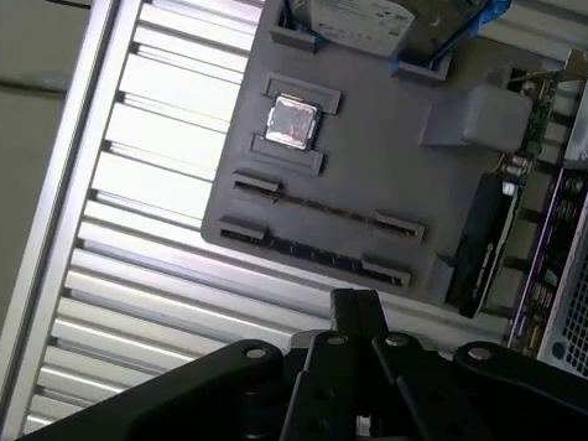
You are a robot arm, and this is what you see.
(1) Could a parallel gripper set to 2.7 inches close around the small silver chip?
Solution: Yes
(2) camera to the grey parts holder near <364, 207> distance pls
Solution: Approximately 14.6 inches
